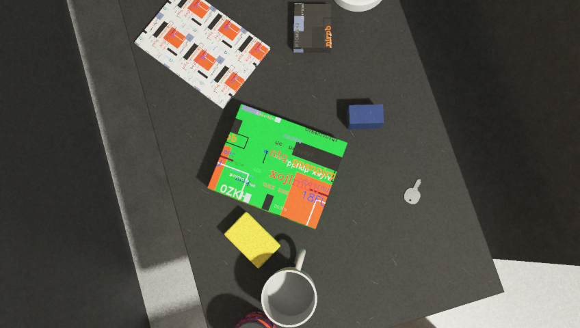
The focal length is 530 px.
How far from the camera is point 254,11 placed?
1033 mm

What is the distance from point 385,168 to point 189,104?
1.266 ft

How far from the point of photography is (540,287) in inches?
64.22

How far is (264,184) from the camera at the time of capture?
924 millimetres

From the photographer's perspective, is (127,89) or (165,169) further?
(127,89)

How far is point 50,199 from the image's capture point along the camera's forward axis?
4.016ft

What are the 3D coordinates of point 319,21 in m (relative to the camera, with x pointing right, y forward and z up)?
(0.054, 0.996, 0.266)

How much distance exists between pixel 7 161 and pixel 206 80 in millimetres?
451

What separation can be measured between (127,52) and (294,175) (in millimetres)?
1086

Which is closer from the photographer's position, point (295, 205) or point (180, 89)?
point (295, 205)

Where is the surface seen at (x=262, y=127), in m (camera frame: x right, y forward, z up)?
(-0.049, 0.938, 0.064)

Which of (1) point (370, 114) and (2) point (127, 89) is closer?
(1) point (370, 114)

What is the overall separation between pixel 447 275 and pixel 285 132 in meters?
0.385

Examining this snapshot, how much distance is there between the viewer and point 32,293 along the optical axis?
1.026m

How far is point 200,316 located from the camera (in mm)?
1644

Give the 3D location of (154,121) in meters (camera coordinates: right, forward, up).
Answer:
(-0.255, 1.006, 0.081)

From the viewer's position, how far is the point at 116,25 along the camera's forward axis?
1.791m

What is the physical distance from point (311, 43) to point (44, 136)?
2.381ft

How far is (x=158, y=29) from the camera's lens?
1023 mm

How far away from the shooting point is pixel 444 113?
152.2 centimetres

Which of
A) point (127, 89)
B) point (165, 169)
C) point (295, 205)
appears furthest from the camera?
point (127, 89)

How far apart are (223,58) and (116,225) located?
32.45 inches

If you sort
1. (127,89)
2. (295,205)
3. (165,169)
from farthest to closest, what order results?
(127,89) → (165,169) → (295,205)
